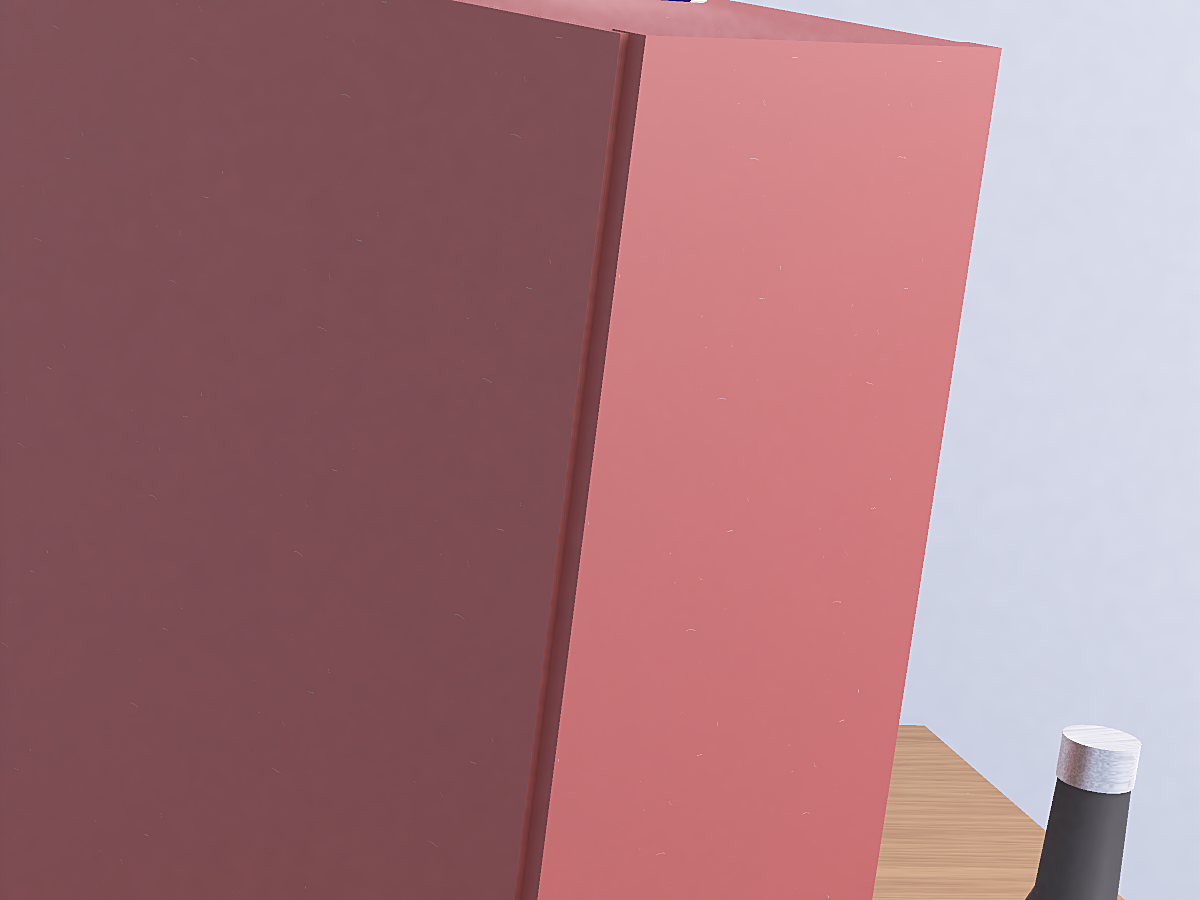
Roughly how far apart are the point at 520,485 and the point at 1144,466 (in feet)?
9.830

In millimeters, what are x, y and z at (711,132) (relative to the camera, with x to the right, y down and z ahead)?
(33, -93, 858)

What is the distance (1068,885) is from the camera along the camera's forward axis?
1.119 meters

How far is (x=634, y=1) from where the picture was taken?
0.964m

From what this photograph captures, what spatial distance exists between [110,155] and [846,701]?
1.009 ft

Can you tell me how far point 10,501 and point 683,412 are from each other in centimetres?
28.5

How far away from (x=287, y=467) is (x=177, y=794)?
12.9cm

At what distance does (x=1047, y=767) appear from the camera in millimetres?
3905

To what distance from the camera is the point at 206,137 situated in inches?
37.52

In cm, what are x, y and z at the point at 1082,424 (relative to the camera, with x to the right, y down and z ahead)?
(62.8, -3.3, 382.0)

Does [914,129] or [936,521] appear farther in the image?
[936,521]

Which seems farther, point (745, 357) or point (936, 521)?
point (936, 521)

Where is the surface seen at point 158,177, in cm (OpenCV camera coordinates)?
(-14.6, -9.0, 97.1)

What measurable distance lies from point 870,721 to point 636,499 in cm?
16.4

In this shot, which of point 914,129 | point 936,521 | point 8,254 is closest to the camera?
point 914,129

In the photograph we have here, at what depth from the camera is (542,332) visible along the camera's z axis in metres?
0.859

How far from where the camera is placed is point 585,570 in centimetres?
86.4

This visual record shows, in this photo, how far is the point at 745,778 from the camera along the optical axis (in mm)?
948

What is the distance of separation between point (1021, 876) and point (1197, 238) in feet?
6.546

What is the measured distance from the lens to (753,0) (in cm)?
402.5

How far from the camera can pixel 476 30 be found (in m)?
0.867

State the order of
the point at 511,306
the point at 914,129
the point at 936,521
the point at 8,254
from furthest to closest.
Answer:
the point at 936,521 → the point at 8,254 → the point at 914,129 → the point at 511,306

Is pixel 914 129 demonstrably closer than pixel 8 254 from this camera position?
Yes
